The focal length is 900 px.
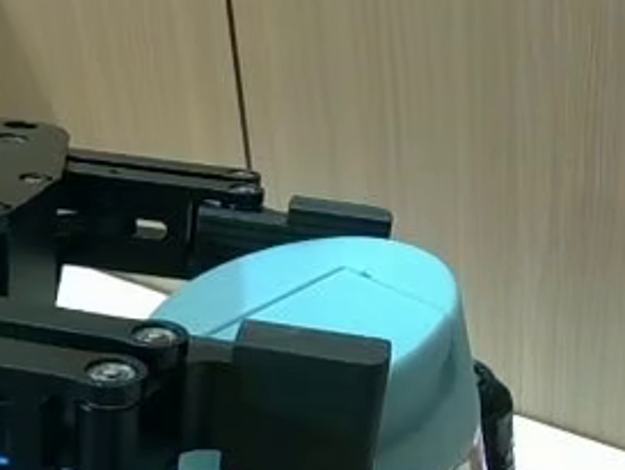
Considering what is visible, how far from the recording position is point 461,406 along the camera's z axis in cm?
11.7

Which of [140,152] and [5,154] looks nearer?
[5,154]

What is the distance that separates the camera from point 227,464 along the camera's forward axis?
105 mm

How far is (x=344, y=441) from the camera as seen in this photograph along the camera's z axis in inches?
3.98

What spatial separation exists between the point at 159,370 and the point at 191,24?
1.887ft

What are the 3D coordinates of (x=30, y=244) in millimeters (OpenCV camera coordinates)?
(-42, 1, 135)

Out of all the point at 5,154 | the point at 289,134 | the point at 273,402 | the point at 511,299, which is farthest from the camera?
the point at 289,134

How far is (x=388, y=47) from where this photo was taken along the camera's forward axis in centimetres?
55.1

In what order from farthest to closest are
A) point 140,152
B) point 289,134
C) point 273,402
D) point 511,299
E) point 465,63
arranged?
point 140,152 → point 289,134 → point 511,299 → point 465,63 → point 273,402

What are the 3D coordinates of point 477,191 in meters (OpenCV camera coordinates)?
(0.101, -0.027, 0.549)

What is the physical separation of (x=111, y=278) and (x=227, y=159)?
20.9cm

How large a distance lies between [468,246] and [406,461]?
467mm

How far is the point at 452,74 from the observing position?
53.0 cm

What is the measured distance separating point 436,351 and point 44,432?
0.047 metres

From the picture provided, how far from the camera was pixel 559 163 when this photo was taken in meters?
0.506

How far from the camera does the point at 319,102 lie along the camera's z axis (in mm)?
603

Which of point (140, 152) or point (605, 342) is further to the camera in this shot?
point (140, 152)

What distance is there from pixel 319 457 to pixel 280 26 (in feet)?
1.723

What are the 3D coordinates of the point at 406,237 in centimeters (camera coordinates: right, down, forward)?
(6.3, 0.2, 59.8)

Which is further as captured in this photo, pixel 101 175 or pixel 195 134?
pixel 195 134

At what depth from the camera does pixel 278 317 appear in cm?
11.7

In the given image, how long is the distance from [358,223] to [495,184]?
38.9cm

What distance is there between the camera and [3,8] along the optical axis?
786mm
